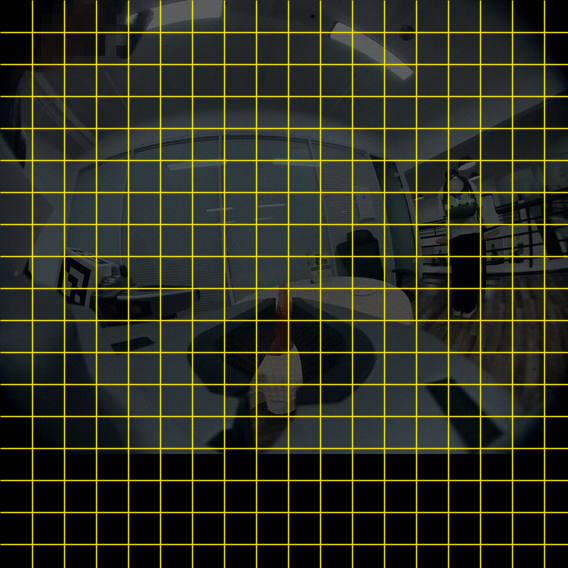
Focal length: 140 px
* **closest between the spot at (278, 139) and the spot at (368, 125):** spot at (278, 139)
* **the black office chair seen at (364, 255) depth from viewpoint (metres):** 1.41
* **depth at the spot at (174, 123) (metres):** 1.23
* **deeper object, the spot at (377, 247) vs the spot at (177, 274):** spot at (377, 247)
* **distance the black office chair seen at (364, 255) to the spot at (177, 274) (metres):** 1.86
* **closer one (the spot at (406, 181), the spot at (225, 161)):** spot at (225, 161)
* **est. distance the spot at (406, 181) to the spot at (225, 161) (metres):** 3.14
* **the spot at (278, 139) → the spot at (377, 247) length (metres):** 1.72
